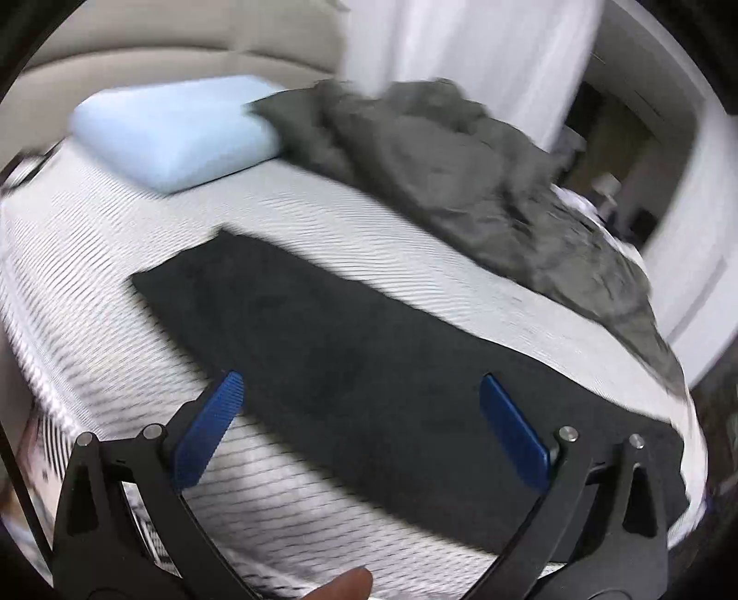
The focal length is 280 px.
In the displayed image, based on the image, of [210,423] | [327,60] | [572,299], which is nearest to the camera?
[210,423]

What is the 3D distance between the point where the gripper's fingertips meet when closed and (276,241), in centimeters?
26.2

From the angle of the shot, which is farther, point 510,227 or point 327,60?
point 327,60

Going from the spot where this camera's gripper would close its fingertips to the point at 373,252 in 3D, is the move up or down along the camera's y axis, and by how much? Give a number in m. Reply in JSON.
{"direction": "up", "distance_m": 0.098}

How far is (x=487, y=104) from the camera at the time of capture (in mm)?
1365

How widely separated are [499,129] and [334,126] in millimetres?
555

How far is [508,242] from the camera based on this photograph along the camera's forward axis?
54.9 cm

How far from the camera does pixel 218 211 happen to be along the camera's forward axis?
14.30 inches

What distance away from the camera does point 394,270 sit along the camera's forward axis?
0.406 m

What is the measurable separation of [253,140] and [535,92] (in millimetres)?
1708

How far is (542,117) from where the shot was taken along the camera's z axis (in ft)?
4.078

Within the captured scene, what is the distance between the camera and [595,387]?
36.1 cm

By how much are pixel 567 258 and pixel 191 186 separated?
85.0 cm

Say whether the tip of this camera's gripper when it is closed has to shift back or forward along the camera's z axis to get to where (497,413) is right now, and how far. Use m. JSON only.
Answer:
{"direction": "back", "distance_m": 0.036}

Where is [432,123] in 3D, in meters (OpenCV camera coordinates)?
(0.181, -0.437, 0.619)

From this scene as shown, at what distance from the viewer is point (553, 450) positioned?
5.9 centimetres

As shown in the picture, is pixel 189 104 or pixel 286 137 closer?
pixel 189 104

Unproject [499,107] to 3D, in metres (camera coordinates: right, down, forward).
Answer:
(0.859, -1.168, 1.349)

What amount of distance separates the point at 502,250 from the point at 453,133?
0.334 meters

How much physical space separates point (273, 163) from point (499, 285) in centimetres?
56.5

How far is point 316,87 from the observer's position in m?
0.674

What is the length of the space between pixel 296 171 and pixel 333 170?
0.295 ft

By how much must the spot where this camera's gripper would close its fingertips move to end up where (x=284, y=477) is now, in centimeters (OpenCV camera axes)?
(-4.9, 8.2, 1.9)

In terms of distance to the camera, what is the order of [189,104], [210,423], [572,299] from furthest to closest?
[572,299]
[189,104]
[210,423]

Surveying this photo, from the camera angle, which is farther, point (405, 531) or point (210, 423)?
point (405, 531)

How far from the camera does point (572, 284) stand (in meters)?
0.571

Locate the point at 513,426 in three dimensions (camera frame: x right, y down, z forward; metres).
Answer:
(0.052, 0.045, 0.080)
